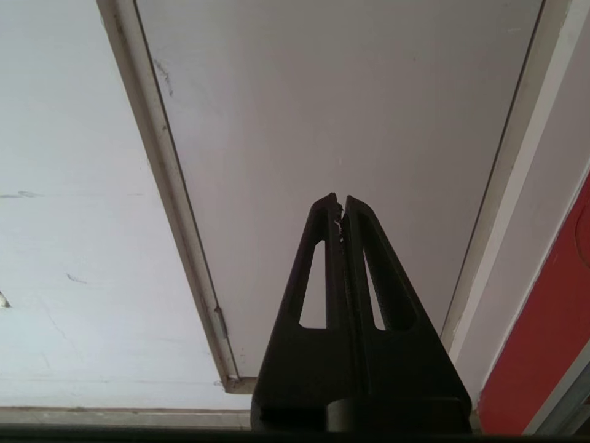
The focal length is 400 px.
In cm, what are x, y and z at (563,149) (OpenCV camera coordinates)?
(38.8, -10.3, 55.9)

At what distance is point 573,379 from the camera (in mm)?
610

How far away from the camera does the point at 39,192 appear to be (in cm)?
67.0

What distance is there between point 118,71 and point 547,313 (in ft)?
2.562

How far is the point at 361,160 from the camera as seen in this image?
62.7 cm

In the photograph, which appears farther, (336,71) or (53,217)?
(53,217)

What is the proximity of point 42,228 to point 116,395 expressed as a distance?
602mm

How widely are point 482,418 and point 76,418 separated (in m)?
1.129

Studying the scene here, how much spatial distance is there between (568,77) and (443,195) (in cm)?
23.8

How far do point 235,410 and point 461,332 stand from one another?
2.168 ft

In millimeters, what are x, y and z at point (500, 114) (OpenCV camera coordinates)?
(300, -155, 568)

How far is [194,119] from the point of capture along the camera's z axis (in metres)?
0.600

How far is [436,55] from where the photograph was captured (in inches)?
20.56

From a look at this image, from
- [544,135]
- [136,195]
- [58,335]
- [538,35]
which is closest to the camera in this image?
[538,35]

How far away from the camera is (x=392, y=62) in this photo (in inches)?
20.88

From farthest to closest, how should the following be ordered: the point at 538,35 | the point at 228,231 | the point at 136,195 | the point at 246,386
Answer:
the point at 246,386, the point at 228,231, the point at 136,195, the point at 538,35

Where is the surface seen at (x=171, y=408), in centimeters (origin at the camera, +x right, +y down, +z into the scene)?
(-34.6, 53.0, 113.5)

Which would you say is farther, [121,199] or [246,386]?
[246,386]

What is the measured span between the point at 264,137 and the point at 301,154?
6.3 cm

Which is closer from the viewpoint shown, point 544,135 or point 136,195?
point 544,135

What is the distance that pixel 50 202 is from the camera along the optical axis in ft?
2.236

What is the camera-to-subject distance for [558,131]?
21.36 inches

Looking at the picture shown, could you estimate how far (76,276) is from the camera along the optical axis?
0.795m
